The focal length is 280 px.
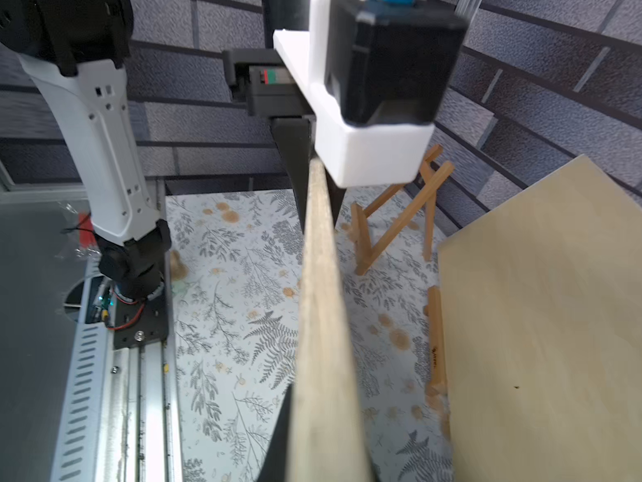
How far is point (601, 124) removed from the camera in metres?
0.535

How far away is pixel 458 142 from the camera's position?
0.786m

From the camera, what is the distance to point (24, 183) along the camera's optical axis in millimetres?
564

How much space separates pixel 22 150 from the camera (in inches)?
20.78

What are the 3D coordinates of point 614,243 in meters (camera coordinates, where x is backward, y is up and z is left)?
(-0.379, -0.002, -0.394)

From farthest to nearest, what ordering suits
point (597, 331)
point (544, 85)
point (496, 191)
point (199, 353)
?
point (496, 191) → point (544, 85) → point (199, 353) → point (597, 331)

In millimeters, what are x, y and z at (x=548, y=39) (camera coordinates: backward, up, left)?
(-586, 393, -475)

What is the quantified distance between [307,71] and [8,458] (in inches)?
18.90

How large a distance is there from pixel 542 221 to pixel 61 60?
65.6cm

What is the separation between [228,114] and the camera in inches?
25.13

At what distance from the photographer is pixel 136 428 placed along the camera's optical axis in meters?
0.343

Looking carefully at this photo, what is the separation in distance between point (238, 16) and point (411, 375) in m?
0.699

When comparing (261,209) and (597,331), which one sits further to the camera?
(261,209)

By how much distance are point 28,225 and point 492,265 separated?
0.852 meters

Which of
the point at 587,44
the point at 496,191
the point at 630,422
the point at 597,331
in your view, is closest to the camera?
the point at 630,422

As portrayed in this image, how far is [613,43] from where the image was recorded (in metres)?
0.507

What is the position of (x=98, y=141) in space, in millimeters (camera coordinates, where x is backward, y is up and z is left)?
(-270, 92, 221)

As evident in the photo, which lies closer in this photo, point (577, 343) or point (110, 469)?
point (110, 469)

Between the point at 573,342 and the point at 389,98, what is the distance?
41.9 cm

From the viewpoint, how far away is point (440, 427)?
43.9cm

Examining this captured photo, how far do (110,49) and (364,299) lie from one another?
0.513 metres

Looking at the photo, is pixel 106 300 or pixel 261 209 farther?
pixel 261 209

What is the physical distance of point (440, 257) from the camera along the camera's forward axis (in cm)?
64.0
